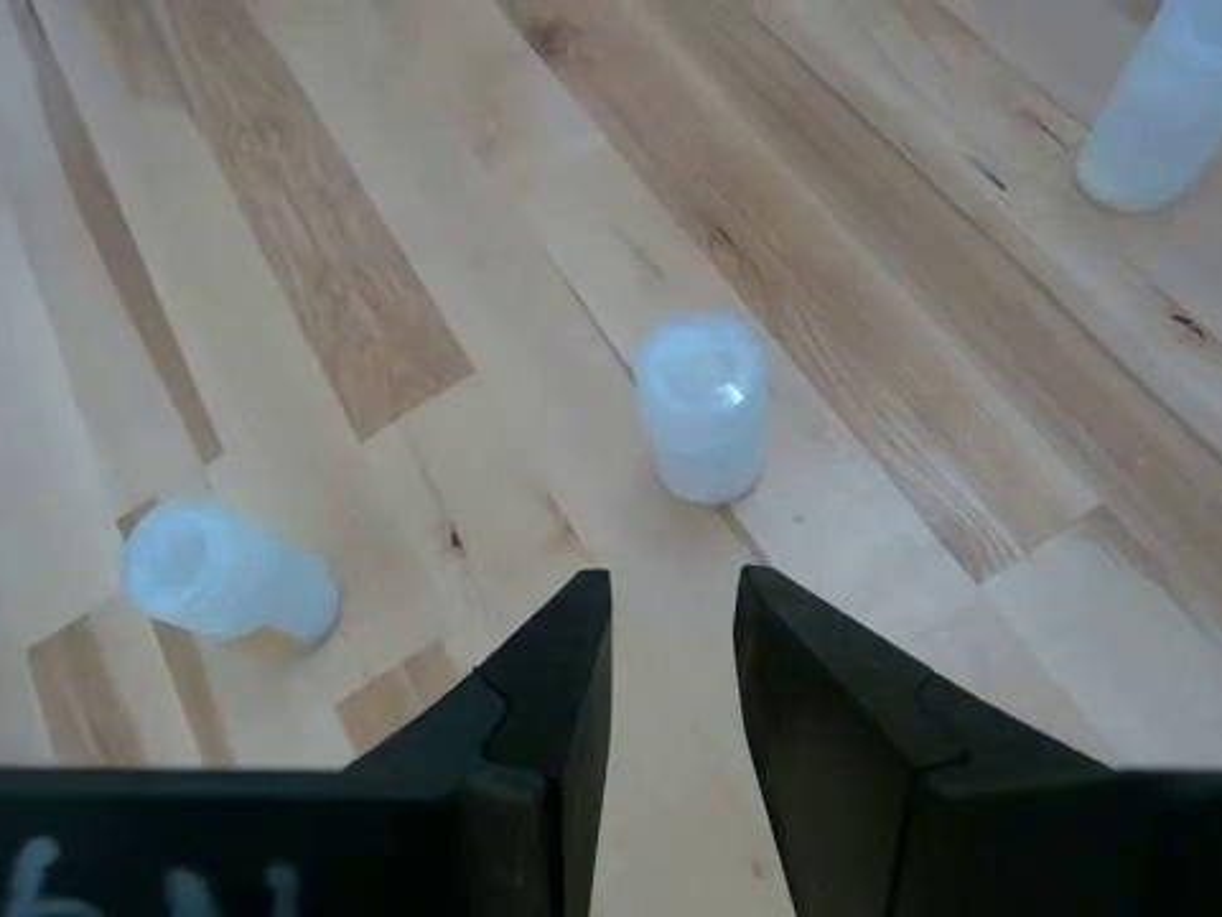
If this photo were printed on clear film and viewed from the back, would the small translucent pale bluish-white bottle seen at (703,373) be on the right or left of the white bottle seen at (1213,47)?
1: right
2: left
1: right

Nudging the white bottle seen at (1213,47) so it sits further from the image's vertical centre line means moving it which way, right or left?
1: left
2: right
2: right

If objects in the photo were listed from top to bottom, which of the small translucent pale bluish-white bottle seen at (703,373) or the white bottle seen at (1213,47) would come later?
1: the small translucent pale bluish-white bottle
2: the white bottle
1: the small translucent pale bluish-white bottle

